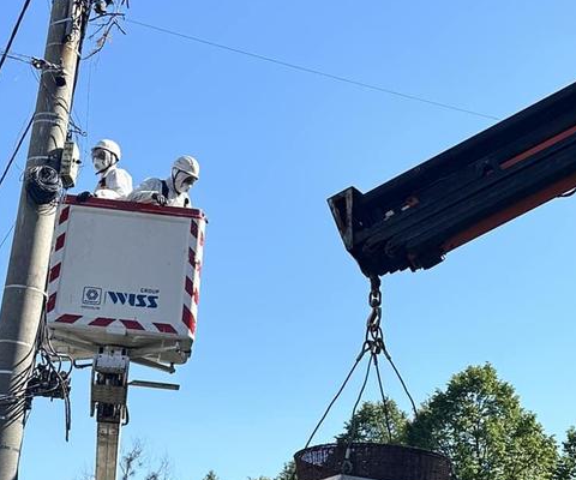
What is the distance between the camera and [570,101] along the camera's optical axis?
7.82 metres

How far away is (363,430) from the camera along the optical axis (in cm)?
3556

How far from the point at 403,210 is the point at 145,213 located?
1.85 m

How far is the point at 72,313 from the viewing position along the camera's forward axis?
7.40 m

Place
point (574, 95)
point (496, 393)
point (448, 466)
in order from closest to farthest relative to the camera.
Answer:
point (448, 466), point (574, 95), point (496, 393)

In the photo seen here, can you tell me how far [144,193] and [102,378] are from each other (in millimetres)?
1382

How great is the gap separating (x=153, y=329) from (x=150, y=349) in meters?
0.28

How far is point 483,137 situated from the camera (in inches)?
306

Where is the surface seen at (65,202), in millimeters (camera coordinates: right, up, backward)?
(-1599, 272, -7657)

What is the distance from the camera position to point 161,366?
7.79m

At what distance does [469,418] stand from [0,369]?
2405cm

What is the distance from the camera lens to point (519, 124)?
7780 millimetres

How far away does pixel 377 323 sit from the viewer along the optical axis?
285 inches

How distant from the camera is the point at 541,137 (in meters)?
7.76

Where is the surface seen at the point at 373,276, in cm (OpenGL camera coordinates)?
(61, -26, -762)

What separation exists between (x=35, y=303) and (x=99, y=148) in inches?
52.5

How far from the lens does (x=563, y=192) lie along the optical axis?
7.83 meters

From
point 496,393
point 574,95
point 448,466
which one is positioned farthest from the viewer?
point 496,393

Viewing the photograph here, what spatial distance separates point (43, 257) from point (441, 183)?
9.55 feet

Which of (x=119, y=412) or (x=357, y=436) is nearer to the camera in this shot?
(x=119, y=412)

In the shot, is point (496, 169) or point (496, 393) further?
point (496, 393)

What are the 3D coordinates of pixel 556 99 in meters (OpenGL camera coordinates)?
(1.94, 1.02, -7.78)

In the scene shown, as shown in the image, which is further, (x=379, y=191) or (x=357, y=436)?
(x=357, y=436)
